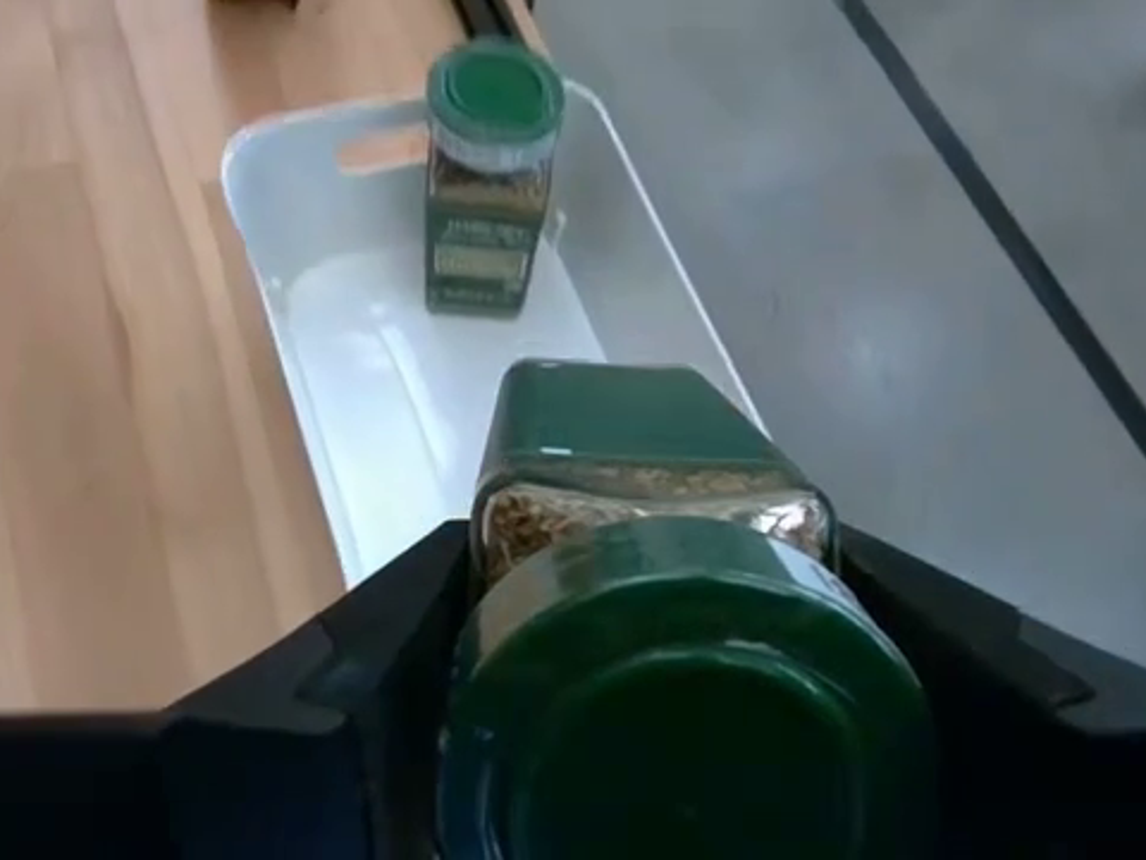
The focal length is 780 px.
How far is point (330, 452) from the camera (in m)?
0.306
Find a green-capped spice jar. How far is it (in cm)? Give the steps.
Location: (495, 96)
Edges: (429, 175), (550, 177)
Size in pixels = √((550 - 429)² + (177 - 175)²) = 121 px
Actual size ≈ 4.1 cm
Distance = focal length × actual size / size in pixels = 780 × 4.1 / 121 = 26.4 cm
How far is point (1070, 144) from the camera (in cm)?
169.6
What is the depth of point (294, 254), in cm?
31.8
